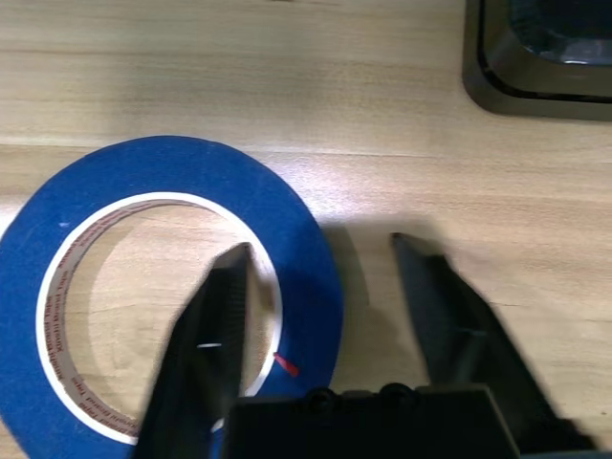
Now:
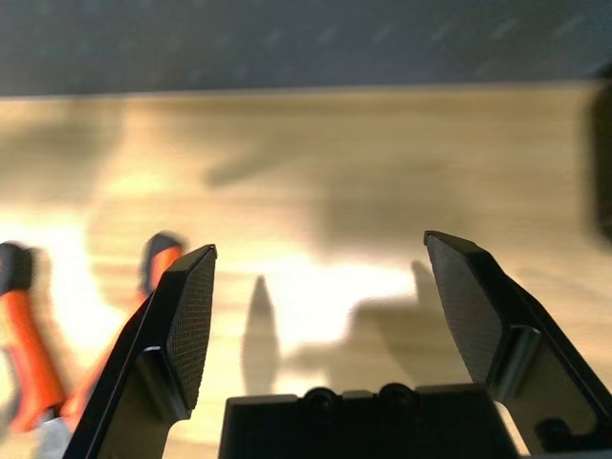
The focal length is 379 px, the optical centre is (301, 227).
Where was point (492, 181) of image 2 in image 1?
[371, 16]
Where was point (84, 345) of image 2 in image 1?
out of view
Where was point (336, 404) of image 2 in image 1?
on the gripper
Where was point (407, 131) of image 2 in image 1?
out of view
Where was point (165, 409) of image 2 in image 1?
on the gripper
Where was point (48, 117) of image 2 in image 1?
out of view
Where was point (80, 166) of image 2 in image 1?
out of view
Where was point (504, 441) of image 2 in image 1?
on the gripper
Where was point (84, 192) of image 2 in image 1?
out of view
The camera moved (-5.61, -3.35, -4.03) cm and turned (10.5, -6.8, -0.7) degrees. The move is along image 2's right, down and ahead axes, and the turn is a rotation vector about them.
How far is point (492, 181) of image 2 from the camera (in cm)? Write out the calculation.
Same point in image 1: (371, 16)
Lens distortion: small
With the camera's turn undone = (371, 16) rotated by (-10.5, 6.8, 0.7) degrees = (413, 96)
Parallax in y = 96 - 181 = -85 px
Pixels from centre = 96 - 227 = -131 px
Depth = (focal length · move down - pixels from centre · move ahead) / parallax = (379 · (-3.35) - (-131) · (-4.03)) / (-85) = (-1269.65 - 527.93) / (-85) = -1797.58 / (-85) = 21.1 cm
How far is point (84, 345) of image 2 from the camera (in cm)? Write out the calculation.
Same point in image 1: out of view, so can't triangulate
Depth ≈ 20.8 cm
